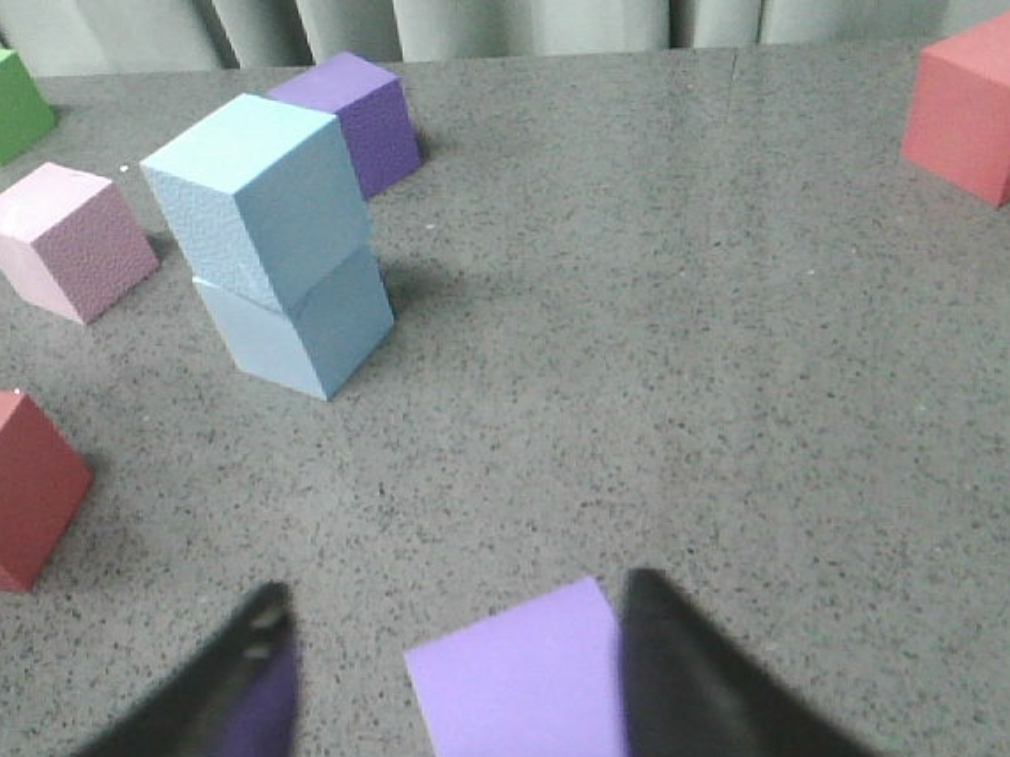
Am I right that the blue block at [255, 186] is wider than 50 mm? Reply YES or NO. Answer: YES
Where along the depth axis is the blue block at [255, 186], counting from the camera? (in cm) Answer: Depth: 33.6 cm.
